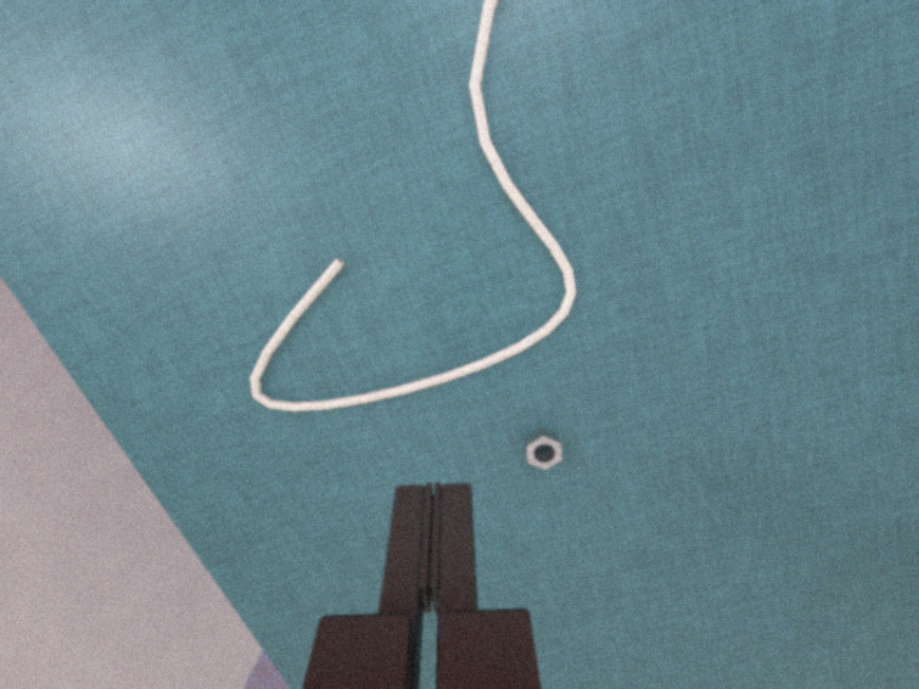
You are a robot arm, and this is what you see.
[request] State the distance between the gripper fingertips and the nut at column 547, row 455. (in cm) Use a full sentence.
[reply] The separation between the fingertips and the nut at column 547, row 455 measures 12.2 cm.
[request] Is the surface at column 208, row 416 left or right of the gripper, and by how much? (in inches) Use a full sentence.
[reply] Centering the tool tip on the surface at column 208, row 416 calls for a sideways translation of 5.7 in to the left.
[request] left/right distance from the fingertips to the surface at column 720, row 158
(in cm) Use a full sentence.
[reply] Measured sideways from the fingers, the position of the surface at column 720, row 158 is 13.2 cm to the right.
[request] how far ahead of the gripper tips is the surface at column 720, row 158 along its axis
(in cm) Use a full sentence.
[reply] Along the tool axis, the surface at column 720, row 158 sits beyond the tool tip by 12.0 cm.
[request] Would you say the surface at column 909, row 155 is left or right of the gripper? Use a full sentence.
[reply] The surface at column 909, row 155 is positioned to the gripper's right.
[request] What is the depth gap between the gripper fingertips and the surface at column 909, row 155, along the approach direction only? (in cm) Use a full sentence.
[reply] Projected onto the approach axis, the distance from the fingertips to the surface at column 909, row 155 comes to 11.4 cm.
